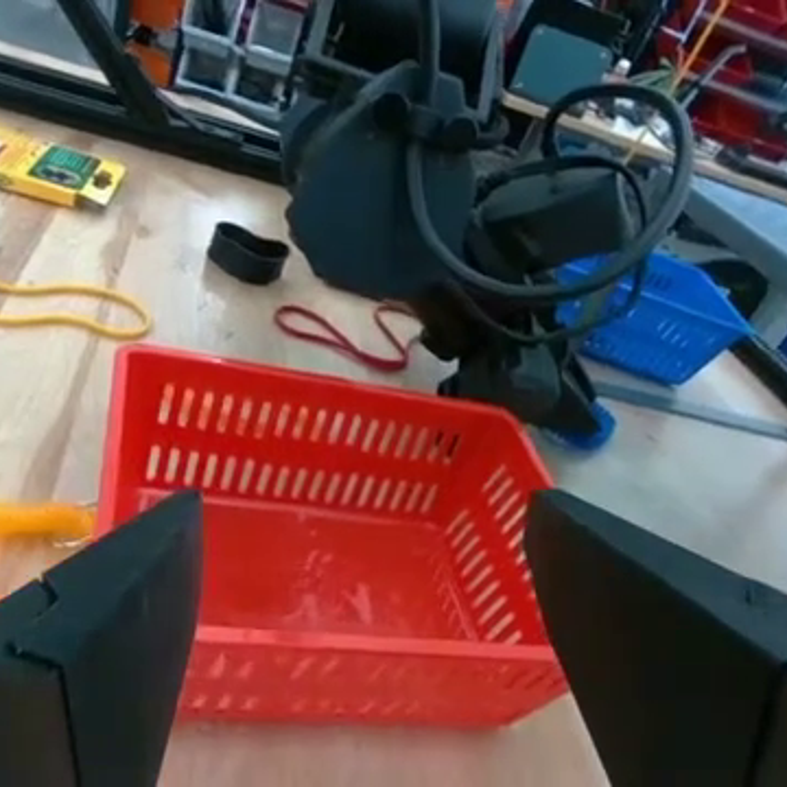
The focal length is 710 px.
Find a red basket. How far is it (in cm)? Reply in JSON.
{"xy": [313, 549], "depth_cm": 26.6}
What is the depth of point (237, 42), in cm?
201.2
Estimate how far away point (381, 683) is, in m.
0.19
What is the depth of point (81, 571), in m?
0.08
